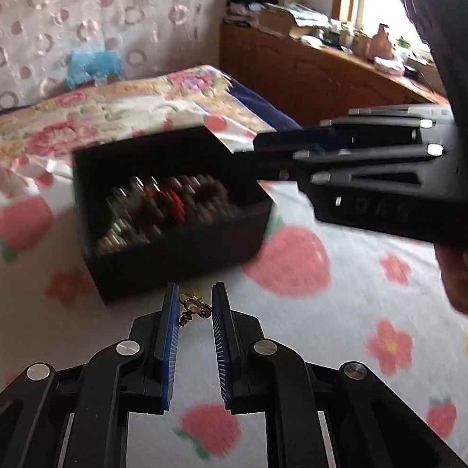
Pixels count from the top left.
Looking at this photo, what's the depth of the black box? 18.6 centimetres
What depth does the camera see the strawberry-print cloth near <10, 297> at? 19.0 centimetres
Measure the width of the black box from the image. 12.8 centimetres
